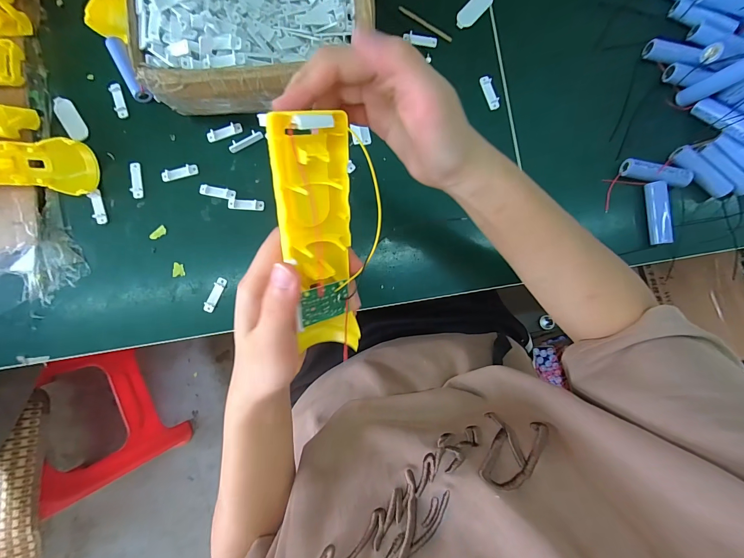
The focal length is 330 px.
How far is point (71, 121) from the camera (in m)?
0.351
